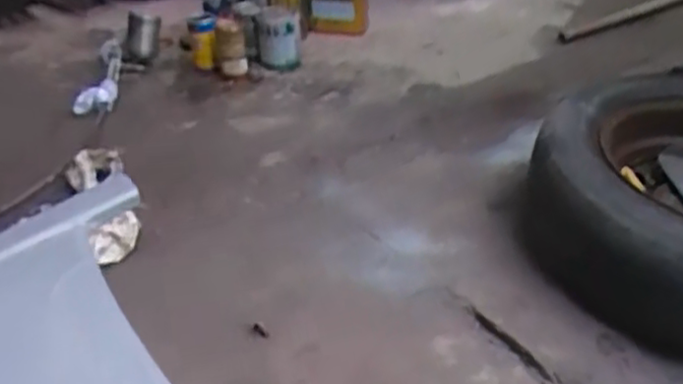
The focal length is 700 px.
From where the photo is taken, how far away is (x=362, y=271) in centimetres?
109.4

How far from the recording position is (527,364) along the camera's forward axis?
37.50 inches

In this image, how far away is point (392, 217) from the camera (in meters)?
1.229

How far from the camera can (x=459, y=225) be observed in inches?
46.82

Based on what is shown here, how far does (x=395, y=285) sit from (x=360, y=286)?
0.057 metres

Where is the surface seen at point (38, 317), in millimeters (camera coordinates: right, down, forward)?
(-241, 101, 579)

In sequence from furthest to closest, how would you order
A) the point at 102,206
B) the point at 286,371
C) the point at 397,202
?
the point at 397,202
the point at 286,371
the point at 102,206

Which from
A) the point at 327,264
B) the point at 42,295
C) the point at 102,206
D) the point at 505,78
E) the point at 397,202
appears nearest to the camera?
the point at 42,295

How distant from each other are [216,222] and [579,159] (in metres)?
0.622

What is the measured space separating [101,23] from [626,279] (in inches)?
74.16

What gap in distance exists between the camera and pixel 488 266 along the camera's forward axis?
43.81 inches

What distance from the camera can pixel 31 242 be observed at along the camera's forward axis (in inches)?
25.55

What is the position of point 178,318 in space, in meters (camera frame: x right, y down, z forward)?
(-0.239, 0.188, 1.052)

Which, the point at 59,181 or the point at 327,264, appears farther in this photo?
the point at 59,181

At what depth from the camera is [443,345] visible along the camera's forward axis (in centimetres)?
96.4

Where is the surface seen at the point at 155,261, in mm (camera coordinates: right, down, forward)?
(-299, 114, 1161)

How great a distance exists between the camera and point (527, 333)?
3.239 ft

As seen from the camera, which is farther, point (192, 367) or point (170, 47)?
point (170, 47)

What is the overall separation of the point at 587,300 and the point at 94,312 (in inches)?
27.30

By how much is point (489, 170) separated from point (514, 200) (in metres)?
0.101

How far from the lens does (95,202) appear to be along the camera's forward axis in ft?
2.231

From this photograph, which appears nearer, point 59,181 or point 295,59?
point 59,181

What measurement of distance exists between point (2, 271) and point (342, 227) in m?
0.647
